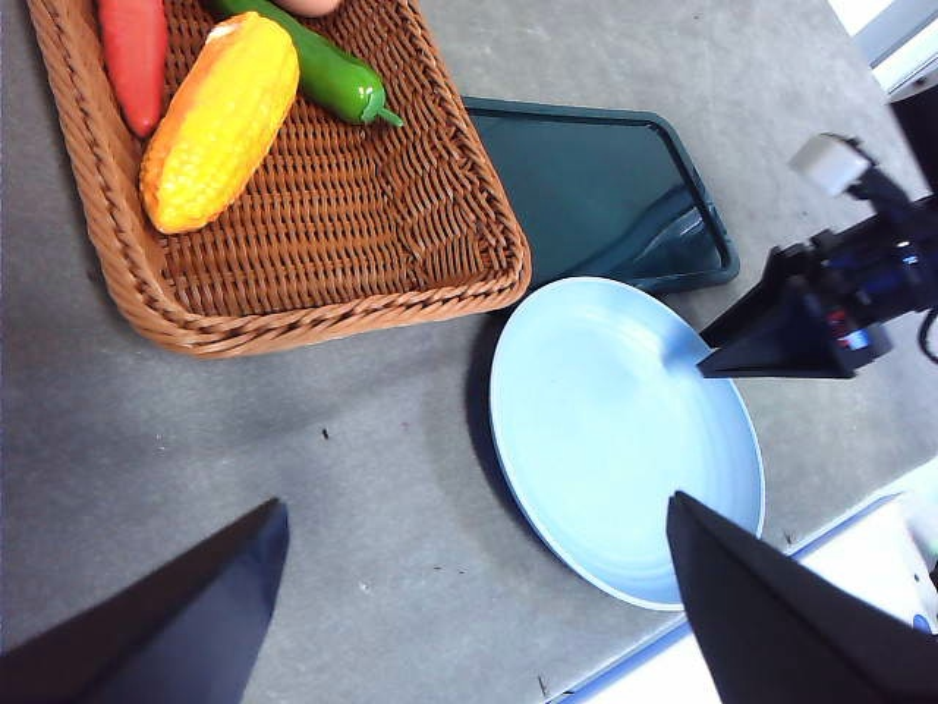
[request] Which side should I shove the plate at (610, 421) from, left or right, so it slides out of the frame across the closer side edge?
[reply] left
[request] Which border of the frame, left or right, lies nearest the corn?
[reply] left
